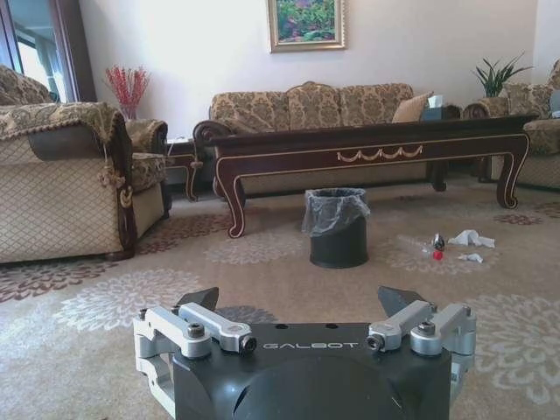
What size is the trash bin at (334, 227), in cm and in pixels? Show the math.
Physical span: about 23.1 cm
Endpoints: (302, 226), (366, 229)
Apparent span = sqrt((366 - 302)^2 + (229 - 226)^2) = 64 px
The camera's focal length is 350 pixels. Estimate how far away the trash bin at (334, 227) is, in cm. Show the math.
Distance from the camera = focal length * physical span / apparent span = 350 * 23.1 / 64 = 126.3 cm
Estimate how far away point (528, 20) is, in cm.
370.4
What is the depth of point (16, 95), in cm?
173.7
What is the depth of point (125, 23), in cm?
329.2
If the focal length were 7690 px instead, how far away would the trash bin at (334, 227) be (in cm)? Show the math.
Distance from the camera = focal length * physical span / apparent span = 7690 * 23.1 / 64 = 2775.6 cm
